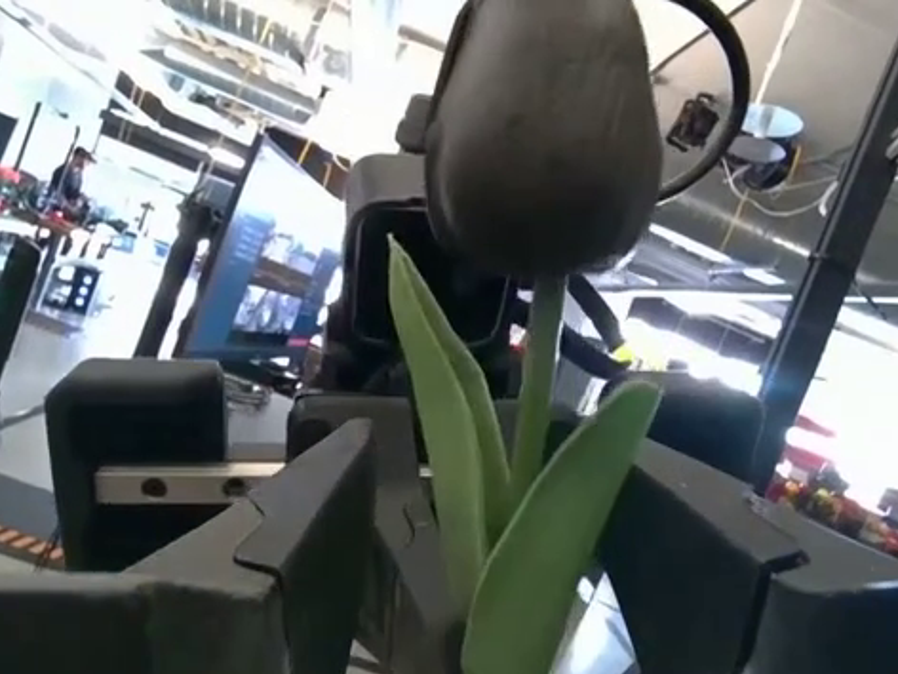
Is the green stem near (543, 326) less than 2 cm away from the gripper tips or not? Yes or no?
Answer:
No
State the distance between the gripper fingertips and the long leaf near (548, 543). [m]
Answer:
0.029
